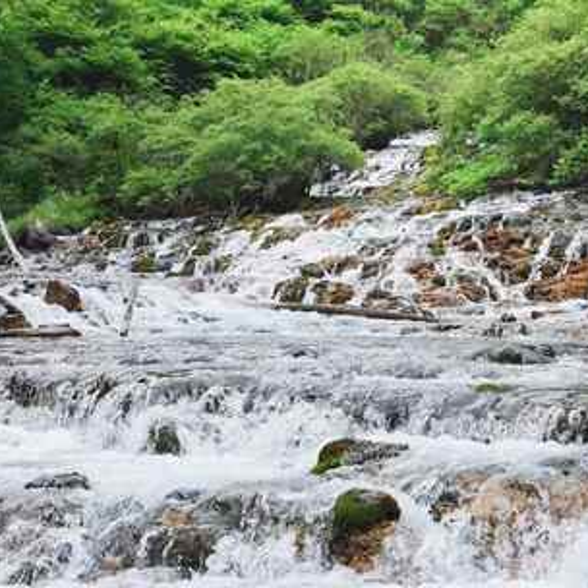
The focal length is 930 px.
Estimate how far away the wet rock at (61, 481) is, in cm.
563.3
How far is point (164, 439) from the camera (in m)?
6.934
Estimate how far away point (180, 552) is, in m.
4.766
